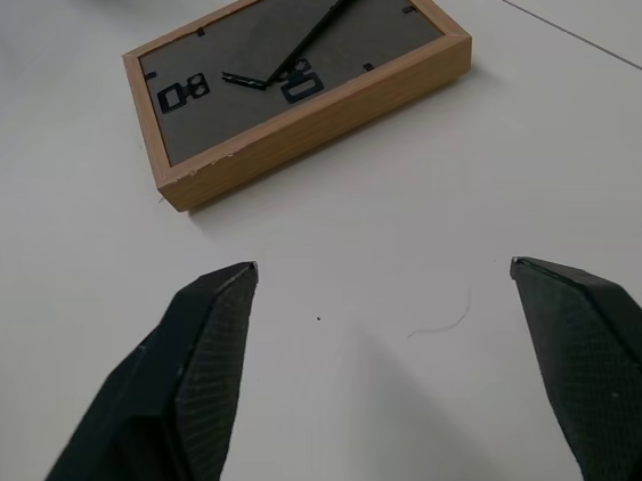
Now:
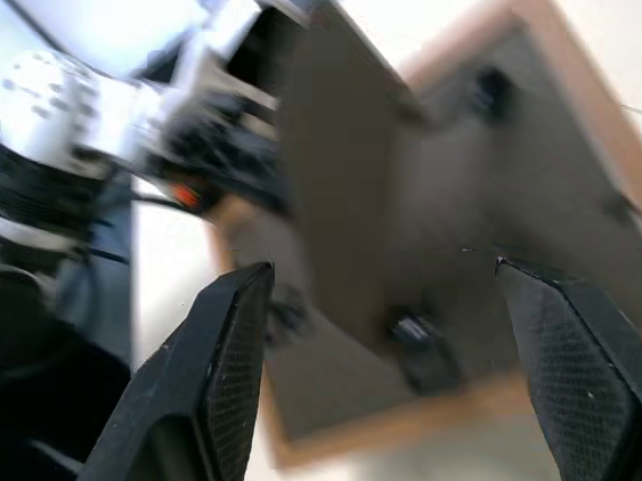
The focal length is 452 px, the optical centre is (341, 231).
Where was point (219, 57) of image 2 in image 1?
out of view
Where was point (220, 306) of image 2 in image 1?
on the gripper
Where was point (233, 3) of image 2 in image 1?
out of view
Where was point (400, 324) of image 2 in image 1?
moved
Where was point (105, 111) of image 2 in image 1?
out of view
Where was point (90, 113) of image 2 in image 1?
out of view
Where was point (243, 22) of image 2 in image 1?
out of view
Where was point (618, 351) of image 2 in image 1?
on the gripper
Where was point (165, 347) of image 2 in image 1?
on the gripper
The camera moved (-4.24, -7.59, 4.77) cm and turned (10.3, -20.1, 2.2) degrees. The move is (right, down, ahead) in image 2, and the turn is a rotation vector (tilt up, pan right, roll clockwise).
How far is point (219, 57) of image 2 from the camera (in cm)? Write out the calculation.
In image 1: out of view, so can't triangulate
Depth: about 21.7 cm
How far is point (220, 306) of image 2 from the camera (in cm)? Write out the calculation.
In image 1: it moves with the camera, so can't triangulate
Depth: about 7.5 cm
